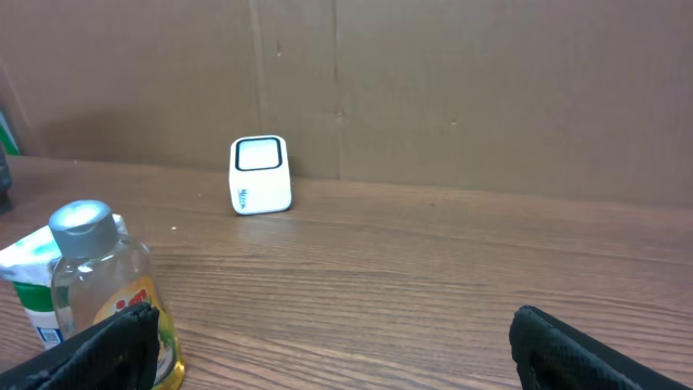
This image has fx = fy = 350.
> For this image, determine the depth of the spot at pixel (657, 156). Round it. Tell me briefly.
Close to 20 inches.
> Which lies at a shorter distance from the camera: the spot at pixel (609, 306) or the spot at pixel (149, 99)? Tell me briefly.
The spot at pixel (609, 306), I think.
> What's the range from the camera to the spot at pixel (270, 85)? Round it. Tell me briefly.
The camera is 24 inches from the spot at pixel (270, 85).
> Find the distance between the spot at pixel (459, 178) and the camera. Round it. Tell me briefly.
Roughly 24 inches.
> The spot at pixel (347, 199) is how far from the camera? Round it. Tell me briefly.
Roughly 23 inches from the viewpoint.
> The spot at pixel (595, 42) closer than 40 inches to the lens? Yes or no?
Yes.
